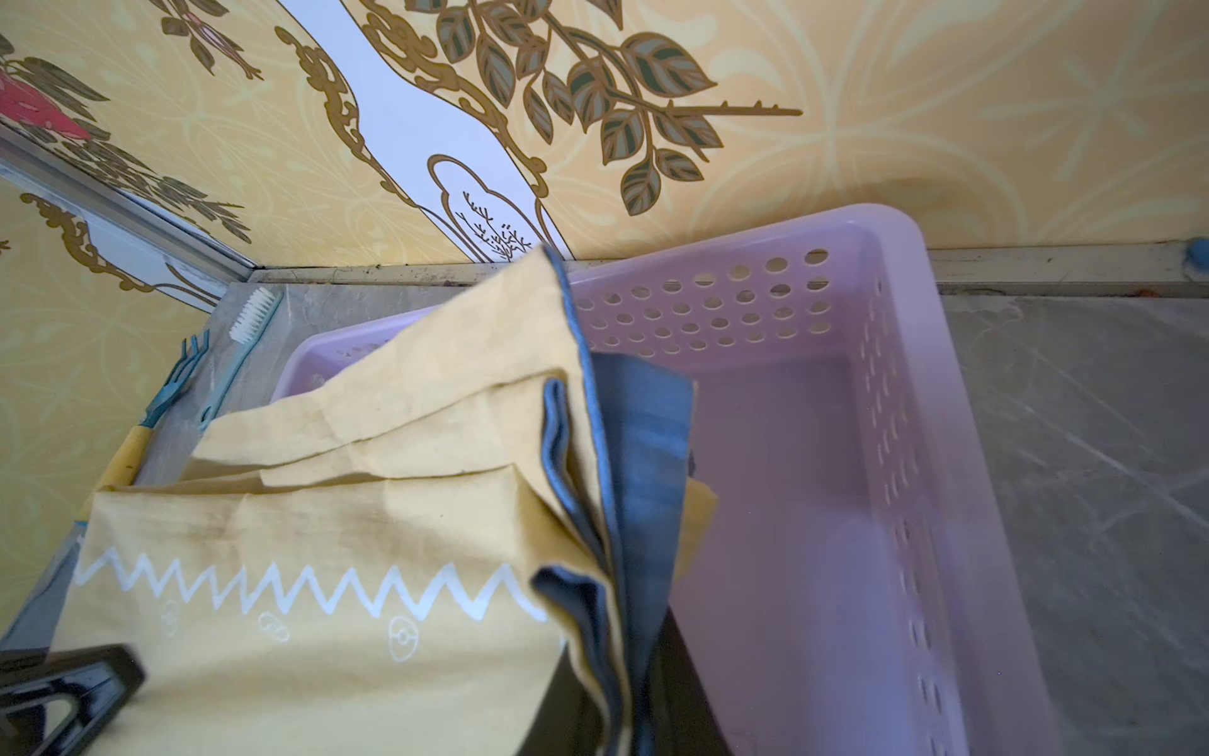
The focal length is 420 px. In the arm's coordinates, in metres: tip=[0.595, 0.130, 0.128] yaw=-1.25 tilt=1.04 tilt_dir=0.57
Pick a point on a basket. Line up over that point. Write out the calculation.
Basket: at (845, 600)
Going straight down, the gripper lands at: (615, 621)
Gap right in the picture ≈ 0.056 m
Gap up in the picture ≈ 0.012 m
Picture right, in the arm's axes = (cos(yaw), sin(yaw)) = (cos(-1.25), sin(-1.25)) = (0.315, -0.949)
Picture up, in the arm's axes = (-sin(yaw), cos(yaw)) = (0.949, 0.315)
Move = gap right × picture right + gap up × picture up = 0.056 × (0.315, -0.949) + 0.012 × (0.949, 0.315) = (0.029, -0.049) m
Goal = tip + move = (0.595, 0.130) + (0.029, -0.049) = (0.624, 0.081) m
Length of the move = √(0.029² + (-0.049)²) = 0.057 m
Already lined up (within 0.02 m)? 0.057 ≥ 0.02, so no
